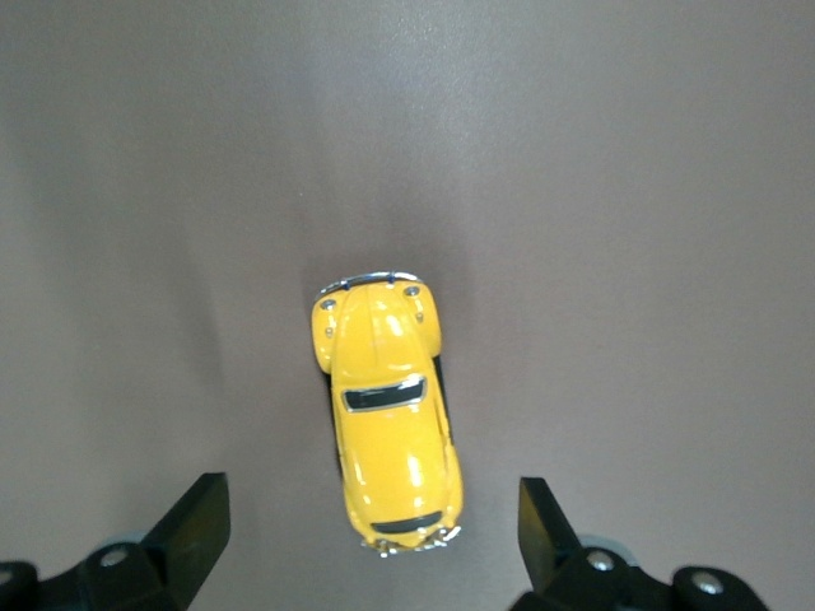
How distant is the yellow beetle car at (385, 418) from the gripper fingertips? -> 23 mm
